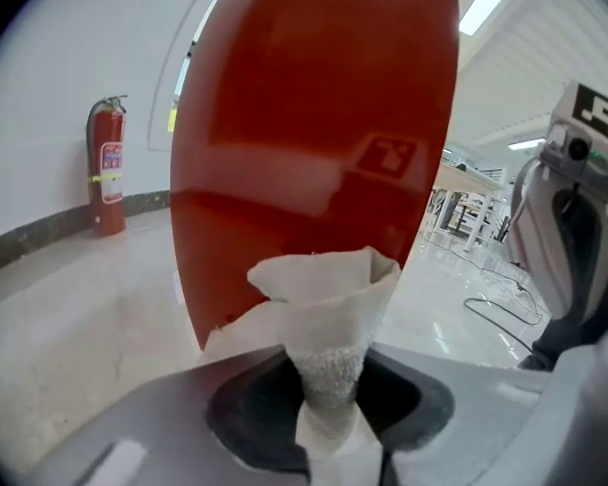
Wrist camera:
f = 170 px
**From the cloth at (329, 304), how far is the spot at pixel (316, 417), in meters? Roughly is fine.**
0.07 m

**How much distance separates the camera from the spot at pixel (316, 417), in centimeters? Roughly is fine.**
7 cm

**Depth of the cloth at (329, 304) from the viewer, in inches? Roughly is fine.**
3 in

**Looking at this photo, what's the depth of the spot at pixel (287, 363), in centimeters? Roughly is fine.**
7 cm

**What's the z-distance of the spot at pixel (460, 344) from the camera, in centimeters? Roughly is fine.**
25 cm

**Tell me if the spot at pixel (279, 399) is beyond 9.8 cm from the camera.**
No

